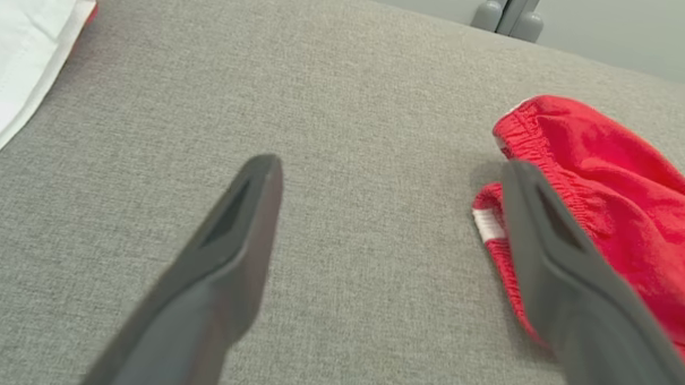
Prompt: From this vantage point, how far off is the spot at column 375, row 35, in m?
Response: 0.407m

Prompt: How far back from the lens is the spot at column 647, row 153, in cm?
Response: 29.3cm

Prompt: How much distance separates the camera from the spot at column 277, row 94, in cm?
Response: 32.5cm

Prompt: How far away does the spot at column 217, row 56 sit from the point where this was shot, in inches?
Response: 13.3in

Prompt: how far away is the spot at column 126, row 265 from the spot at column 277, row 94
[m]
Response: 0.136m

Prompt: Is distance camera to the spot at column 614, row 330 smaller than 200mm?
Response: yes

